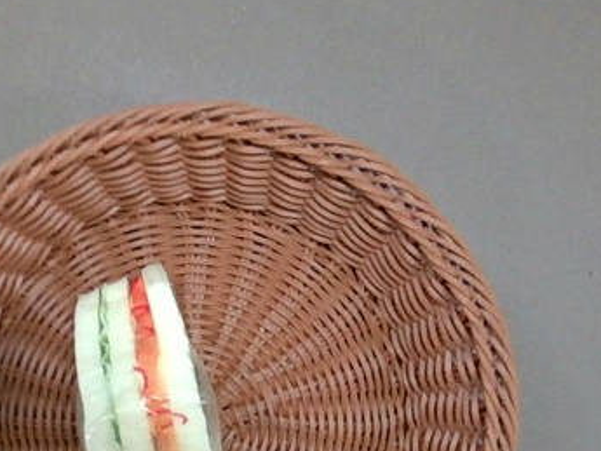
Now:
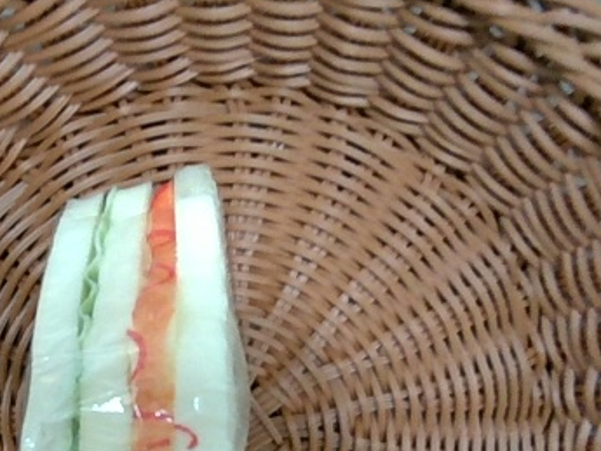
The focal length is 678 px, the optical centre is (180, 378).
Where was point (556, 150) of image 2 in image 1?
[373, 232]
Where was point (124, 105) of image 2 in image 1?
[112, 220]
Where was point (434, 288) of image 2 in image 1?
[318, 318]
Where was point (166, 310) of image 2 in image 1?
[154, 352]
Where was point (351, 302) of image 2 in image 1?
[266, 331]
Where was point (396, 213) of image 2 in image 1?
[289, 273]
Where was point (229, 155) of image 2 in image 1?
[180, 247]
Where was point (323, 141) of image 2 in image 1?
[239, 233]
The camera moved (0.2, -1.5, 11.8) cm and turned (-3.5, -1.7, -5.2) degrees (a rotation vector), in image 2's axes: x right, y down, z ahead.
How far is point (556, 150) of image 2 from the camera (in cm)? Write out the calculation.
Same point in image 1: (373, 232)
Lens distortion: small
With the camera's turn undone = (373, 232) rotated by (3.5, 1.7, 5.2) degrees = (413, 206)
Shift in x = 413 - 556 = -143 px
Pixels from centre = 413 - 180 = 233 px
Depth = (focal length × move right - pixels from centre × move ahead) / shift = (678 × 0.2 - 233 × 11.8) / (-143) = (135.6 - 2749.4) / (-143) = -2613.8 / (-143) = 18.3 cm
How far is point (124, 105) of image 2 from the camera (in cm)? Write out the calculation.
Same point in image 1: (112, 220)
Lens distortion: small
With the camera's turn undone = (112, 220) rotated by (3.5, 1.7, 5.2) degrees = (148, 171)
Shift in y = 171 - 105 = 66 px
Pixels from centre = 171 - 378 = -207 px
Depth = (focal length × move down - pixels from centre × move ahead) / shift = (678 × (-1.5) - (-207) × 11.8) / 66 = (-1017 - (-2442.6)) / 66 = 1425.6 / 66 = 21.6 cm
